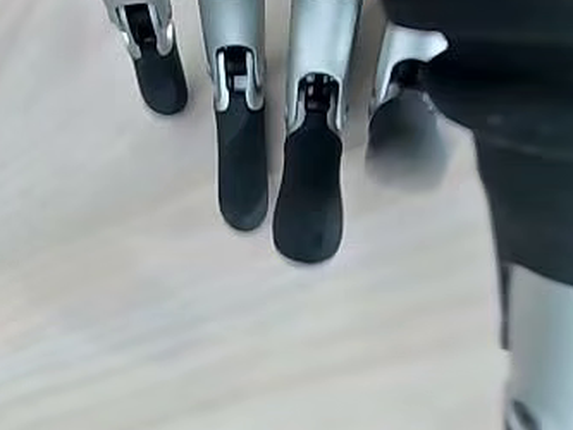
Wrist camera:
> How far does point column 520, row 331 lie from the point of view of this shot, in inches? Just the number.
2.8
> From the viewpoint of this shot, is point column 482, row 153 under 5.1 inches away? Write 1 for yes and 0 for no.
1
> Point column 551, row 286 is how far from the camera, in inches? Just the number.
2.5
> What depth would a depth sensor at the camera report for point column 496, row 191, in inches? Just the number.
2.5
